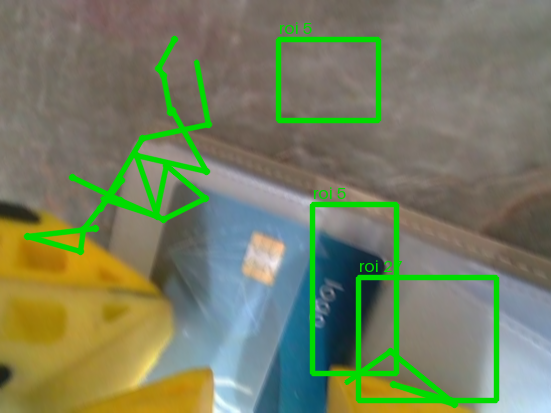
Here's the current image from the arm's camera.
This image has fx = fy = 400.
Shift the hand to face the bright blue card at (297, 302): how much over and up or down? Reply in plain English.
The alignment correction needed for the bright blue card at (297, 302) in the gripper frame is 0.6cm to the right and 1.8cm up.
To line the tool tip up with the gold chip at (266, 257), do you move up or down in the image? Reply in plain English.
In the wrist camera frame, the gripper points at the gold chip at (266, 257) by going up.
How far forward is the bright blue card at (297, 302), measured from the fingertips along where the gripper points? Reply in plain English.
Along where the gripper points, the separation between its tips and the bright blue card at (297, 302) is 0.8cm.
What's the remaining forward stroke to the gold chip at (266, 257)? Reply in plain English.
For the fingertips to be even with the gold chip at (266, 257), the arm must advance 1.5cm.
